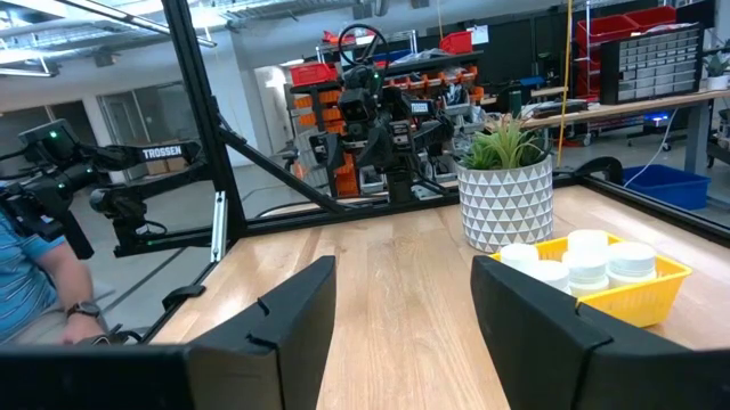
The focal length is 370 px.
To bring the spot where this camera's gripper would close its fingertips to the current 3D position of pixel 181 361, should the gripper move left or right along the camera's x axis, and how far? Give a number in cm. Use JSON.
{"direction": "left", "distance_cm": 2.8}

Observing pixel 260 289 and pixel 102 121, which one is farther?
pixel 102 121

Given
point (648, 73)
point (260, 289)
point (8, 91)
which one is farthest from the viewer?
point (8, 91)

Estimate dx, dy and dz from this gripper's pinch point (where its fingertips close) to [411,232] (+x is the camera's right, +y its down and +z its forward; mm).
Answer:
(66, 29, 560)

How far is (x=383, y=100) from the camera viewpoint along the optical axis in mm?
703

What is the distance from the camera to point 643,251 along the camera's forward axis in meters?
0.33

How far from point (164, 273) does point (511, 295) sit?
325.2 cm

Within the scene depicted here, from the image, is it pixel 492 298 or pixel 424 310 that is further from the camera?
pixel 424 310

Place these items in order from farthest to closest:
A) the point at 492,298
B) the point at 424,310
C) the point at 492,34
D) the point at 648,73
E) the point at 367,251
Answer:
the point at 492,34 → the point at 648,73 → the point at 367,251 → the point at 424,310 → the point at 492,298

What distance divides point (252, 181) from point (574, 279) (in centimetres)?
374.1

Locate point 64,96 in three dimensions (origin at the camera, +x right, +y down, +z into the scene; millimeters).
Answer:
(-3914, -1422, 4678)

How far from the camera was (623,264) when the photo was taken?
0.32 metres

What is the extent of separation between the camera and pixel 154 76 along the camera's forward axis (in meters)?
4.76

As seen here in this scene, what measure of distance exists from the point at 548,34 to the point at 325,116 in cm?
305.5

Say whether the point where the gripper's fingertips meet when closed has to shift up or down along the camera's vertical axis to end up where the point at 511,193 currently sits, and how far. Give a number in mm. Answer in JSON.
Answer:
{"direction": "up", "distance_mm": 37}

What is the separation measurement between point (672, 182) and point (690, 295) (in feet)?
9.24

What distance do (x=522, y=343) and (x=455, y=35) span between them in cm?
254.7

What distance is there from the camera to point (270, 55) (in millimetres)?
4848

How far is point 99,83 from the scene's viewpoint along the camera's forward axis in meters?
4.71

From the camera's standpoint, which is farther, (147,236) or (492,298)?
(147,236)

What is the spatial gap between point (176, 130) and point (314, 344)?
5622 millimetres

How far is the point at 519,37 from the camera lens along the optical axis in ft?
13.22

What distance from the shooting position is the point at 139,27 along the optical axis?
4619 millimetres

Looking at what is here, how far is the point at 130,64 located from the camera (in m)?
4.72

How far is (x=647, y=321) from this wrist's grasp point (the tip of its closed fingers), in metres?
0.34

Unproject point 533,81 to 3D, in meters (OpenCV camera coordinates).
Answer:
(1.608, -1.228, 3.581)

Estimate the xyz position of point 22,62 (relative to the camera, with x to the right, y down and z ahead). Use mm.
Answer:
(-4325, -1807, 4554)
